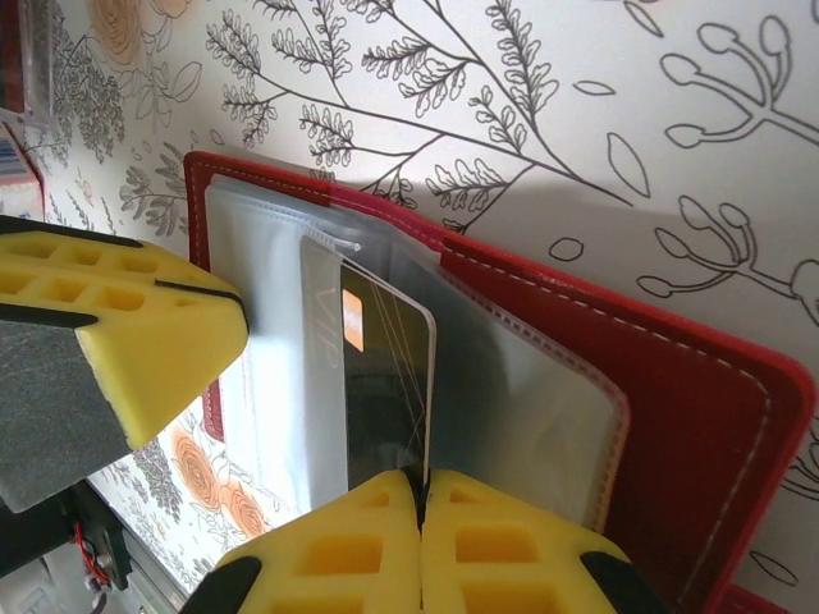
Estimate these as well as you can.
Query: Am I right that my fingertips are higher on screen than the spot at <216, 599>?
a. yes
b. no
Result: a
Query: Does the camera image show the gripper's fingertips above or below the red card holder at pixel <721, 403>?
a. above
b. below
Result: b
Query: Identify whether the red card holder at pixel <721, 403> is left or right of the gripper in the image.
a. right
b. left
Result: a
